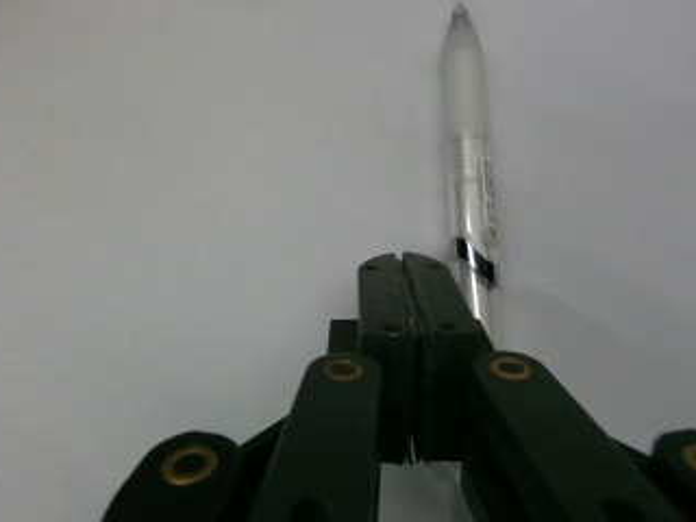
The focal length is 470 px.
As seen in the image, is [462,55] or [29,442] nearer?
[29,442]

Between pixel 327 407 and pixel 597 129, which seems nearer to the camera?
pixel 327 407

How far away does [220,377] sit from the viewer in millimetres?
115

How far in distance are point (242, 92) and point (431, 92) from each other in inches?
2.33

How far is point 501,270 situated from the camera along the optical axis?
119 mm

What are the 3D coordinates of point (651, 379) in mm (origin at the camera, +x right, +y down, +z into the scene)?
(70, 27, 107)

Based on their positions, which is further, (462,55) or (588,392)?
(462,55)

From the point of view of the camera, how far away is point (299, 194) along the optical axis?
5.23 inches

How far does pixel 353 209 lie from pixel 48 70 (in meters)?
0.118

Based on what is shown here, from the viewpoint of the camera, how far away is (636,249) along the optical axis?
0.390ft

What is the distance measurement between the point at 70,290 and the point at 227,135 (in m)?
0.062

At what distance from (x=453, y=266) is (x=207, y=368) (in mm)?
66

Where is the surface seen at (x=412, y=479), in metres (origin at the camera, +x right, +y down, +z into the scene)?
(0.012, 0.041, 0.087)

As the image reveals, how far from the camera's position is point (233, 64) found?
0.154 metres

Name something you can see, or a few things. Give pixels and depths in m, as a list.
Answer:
- pen (468,164): 0.128 m

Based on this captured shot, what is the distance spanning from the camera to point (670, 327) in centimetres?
11.1

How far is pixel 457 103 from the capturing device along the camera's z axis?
135mm

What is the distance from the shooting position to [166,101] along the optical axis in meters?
0.151
